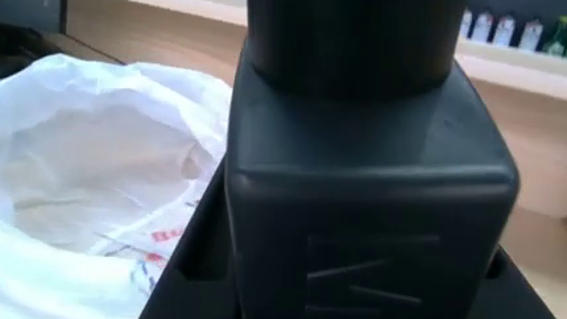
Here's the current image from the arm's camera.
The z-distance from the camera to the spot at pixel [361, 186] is 2.0 inches.
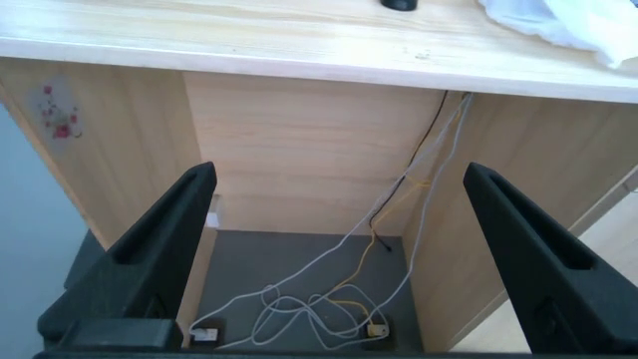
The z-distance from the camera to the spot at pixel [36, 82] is 15.5 inches.
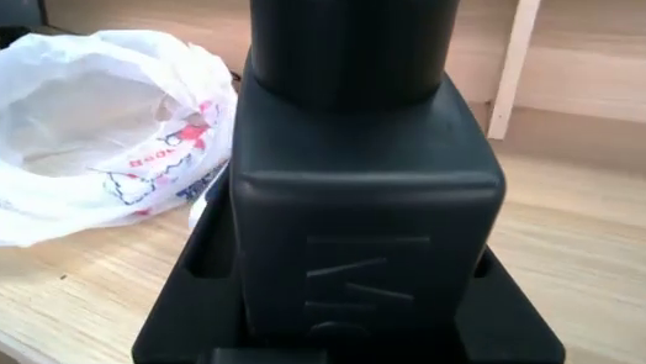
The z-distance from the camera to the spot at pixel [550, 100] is 20.3 inches.
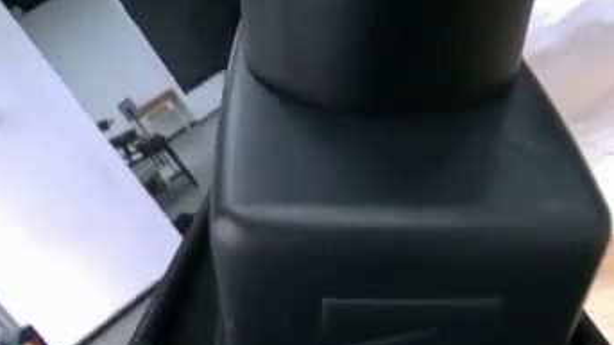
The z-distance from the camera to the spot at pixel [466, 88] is 2.5 inches.
